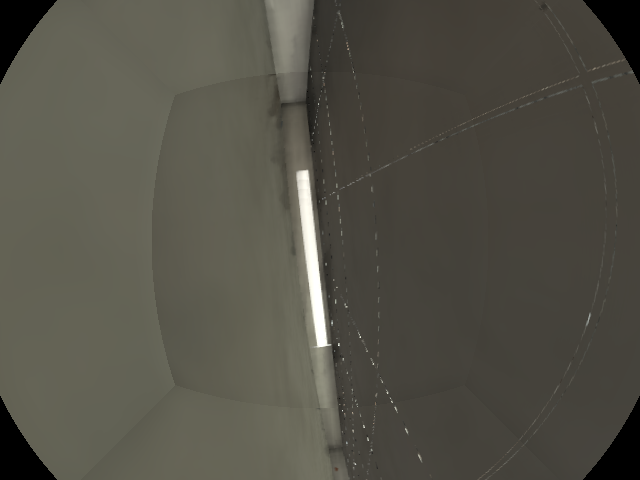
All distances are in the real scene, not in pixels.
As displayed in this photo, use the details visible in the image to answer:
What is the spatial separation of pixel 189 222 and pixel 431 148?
124 mm

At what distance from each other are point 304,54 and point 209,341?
0.792m

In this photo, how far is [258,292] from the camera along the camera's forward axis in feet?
0.574

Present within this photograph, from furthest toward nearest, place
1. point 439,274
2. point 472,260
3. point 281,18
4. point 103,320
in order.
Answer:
point 281,18, point 439,274, point 472,260, point 103,320

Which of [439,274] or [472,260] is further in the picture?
[439,274]

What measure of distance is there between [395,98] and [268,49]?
0.486 meters

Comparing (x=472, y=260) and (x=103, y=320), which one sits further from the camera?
(x=472, y=260)

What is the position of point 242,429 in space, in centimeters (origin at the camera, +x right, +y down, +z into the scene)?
(-3.9, 9.6, 7.3)

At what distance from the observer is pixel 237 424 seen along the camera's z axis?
0.071 m

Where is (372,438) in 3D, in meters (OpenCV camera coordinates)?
(0.099, 0.373, 0.271)

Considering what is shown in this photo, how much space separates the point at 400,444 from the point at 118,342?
0.277 metres

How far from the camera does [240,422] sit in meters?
0.075

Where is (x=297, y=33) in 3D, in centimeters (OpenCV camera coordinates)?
(-6.5, -59.5, 41.1)

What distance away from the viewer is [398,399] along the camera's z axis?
0.170 metres

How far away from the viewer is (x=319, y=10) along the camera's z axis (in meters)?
0.265

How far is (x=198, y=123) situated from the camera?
0.079m

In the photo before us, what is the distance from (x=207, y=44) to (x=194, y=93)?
0.138 ft

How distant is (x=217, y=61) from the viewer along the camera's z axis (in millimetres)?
91

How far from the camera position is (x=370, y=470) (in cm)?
27.8

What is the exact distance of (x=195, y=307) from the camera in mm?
69

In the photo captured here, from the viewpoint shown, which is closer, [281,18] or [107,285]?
[107,285]

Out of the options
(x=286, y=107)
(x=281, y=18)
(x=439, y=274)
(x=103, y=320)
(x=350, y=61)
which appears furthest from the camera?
(x=286, y=107)

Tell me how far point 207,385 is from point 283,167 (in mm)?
733
